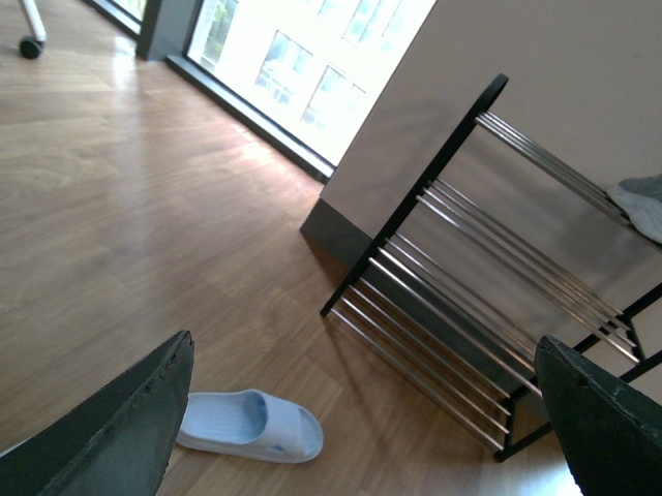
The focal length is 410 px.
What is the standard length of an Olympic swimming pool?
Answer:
An Olympic swimming pool is 50 metres long.
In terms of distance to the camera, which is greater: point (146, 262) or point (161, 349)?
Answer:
point (146, 262)
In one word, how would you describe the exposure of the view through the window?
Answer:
Overexposed
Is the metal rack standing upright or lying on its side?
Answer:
The metal rack is standing upright.
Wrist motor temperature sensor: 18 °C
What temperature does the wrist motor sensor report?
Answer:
18 °C
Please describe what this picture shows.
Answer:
The picture shows a tilted view of a room with a wooden-looking floor, a rack of metal bars against a wall, a pale slipper and a bright window, with dark gripper fingers at the lower edge.
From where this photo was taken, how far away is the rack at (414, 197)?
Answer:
about 72.3 cm
